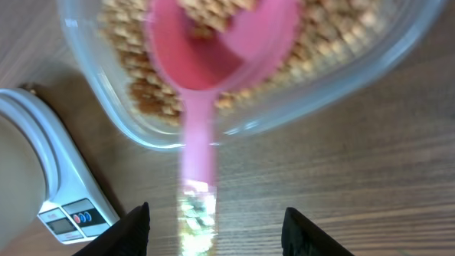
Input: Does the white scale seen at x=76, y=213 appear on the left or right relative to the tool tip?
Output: left
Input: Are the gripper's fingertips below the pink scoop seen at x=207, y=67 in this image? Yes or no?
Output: yes
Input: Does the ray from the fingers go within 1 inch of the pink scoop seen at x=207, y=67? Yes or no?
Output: no
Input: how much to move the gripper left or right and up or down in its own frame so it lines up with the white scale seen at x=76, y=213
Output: 17.8 centimetres to the left; 15.7 centimetres down
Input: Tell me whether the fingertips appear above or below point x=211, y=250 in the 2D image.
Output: above
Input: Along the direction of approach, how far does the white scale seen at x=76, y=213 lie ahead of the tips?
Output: ~16.5 centimetres
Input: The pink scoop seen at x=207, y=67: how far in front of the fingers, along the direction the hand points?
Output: ~5.9 centimetres
